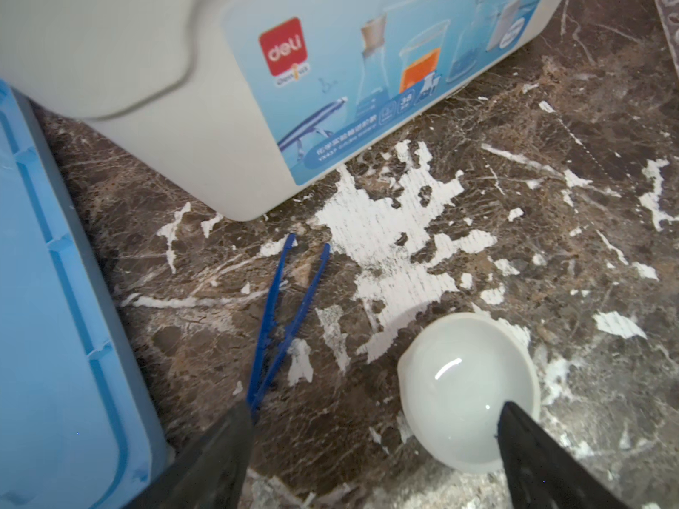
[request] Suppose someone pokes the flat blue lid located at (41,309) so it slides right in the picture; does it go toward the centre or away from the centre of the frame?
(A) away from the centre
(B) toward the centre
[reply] B
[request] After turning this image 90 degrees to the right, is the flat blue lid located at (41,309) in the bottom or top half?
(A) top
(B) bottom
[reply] A
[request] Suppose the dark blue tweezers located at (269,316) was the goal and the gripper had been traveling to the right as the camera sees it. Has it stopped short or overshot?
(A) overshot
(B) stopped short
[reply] A
